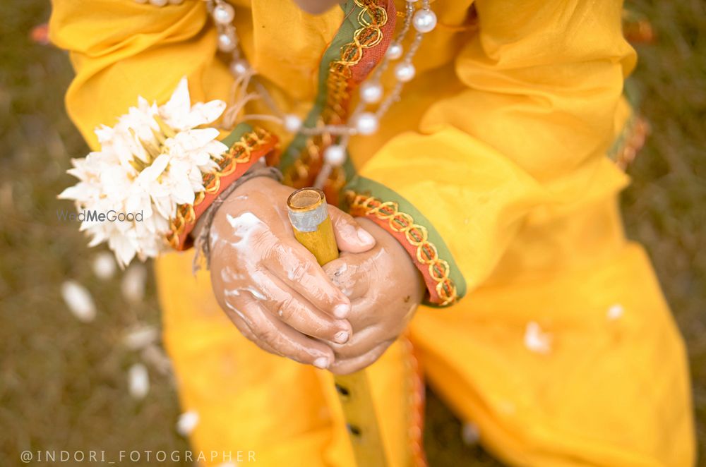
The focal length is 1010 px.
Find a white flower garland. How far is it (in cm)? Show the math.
Location: (146, 172)
Endpoints: (91, 245), (214, 100)
Apparent span = sqrt((214 - 91)**2 + (245 - 100)**2) = 190 px
Real span ~ 9.0 cm
Depth = focal length * real span / apparent span = 1010 * 9.0 / 190 = 47.8 cm
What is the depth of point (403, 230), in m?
0.484
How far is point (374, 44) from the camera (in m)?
0.476
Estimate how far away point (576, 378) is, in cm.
61.9
